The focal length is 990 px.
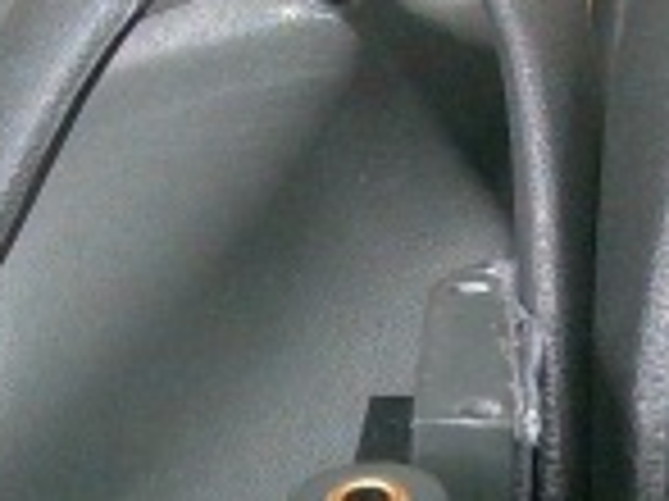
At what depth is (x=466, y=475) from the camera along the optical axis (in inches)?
3.02

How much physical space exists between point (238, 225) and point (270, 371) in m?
0.029

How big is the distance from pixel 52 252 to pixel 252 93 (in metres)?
0.046

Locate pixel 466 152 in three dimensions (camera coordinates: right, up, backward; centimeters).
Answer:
(2.4, 1.7, -17.4)

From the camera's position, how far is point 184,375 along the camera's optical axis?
0.553 ft

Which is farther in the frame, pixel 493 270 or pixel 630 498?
pixel 493 270

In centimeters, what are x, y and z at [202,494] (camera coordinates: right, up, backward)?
(-1.9, -3.7, -15.4)

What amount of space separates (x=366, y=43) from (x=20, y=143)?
0.273 feet

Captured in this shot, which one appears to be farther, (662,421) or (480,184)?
(480,184)

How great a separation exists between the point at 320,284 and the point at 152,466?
39mm

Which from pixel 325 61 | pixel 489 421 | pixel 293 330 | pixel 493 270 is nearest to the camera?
pixel 489 421

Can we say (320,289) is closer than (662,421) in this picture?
No

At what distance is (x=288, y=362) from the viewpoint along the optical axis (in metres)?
0.165

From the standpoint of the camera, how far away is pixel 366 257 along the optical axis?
170 mm

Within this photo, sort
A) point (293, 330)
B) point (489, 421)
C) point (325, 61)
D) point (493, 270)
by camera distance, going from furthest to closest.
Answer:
1. point (325, 61)
2. point (293, 330)
3. point (493, 270)
4. point (489, 421)

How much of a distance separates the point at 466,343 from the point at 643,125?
0.033m

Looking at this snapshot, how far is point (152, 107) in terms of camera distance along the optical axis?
19.9 cm

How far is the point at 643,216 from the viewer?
0.093 meters

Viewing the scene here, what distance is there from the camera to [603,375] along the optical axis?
9.2 centimetres

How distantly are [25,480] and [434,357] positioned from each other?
10.1 cm

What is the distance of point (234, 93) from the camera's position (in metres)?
0.195

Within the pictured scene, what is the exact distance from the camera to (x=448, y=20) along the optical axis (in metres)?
0.188

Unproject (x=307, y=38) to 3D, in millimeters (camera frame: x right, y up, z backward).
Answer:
(-4, 41, -197)
